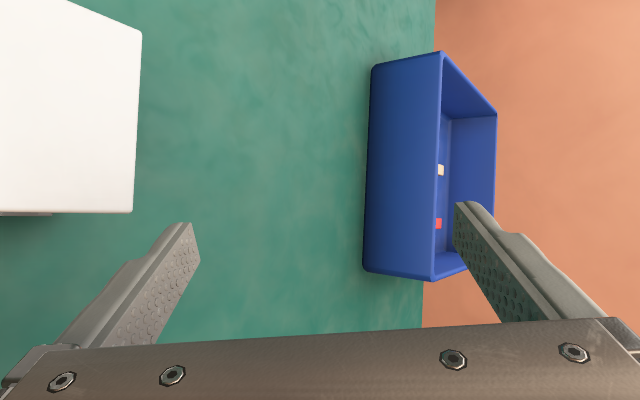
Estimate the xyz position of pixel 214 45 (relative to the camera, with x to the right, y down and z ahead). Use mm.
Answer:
(-78, -115, 279)

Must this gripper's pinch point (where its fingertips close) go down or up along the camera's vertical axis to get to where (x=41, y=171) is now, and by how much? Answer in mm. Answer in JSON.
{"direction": "up", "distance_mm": 24}

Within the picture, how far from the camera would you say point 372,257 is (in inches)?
17.77

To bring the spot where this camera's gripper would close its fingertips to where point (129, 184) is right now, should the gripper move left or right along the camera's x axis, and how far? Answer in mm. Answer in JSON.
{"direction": "left", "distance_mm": 82}

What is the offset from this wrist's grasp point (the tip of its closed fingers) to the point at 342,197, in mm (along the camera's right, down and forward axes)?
(24, -17, 262)

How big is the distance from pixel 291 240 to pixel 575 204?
4.965ft

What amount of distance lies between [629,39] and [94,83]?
1839mm

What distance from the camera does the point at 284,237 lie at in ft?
1.141

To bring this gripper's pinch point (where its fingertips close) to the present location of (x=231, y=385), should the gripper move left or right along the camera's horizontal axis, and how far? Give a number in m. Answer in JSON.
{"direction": "left", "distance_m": 0.017}

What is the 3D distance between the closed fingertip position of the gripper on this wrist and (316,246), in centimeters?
22.8

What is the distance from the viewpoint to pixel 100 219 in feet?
0.716

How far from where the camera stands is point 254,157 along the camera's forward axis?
1.032ft

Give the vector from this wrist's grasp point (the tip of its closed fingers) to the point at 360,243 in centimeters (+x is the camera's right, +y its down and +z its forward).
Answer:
(4.8, 3.9, 29.8)

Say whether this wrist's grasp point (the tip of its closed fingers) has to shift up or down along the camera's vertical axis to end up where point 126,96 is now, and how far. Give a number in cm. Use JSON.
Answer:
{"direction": "up", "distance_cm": 5.8}

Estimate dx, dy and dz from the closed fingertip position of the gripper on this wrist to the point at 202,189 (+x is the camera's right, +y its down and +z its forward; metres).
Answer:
(-0.087, -0.022, 0.111)

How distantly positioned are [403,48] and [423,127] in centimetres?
18.7

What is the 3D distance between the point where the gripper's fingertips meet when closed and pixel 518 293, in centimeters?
8.1

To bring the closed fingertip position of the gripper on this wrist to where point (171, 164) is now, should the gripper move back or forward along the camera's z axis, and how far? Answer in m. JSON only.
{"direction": "forward", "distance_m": 0.090}

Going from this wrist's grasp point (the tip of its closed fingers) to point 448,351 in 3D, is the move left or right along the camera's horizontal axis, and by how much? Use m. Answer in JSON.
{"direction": "right", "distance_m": 0.022}

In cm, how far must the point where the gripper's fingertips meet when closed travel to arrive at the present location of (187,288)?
14.8
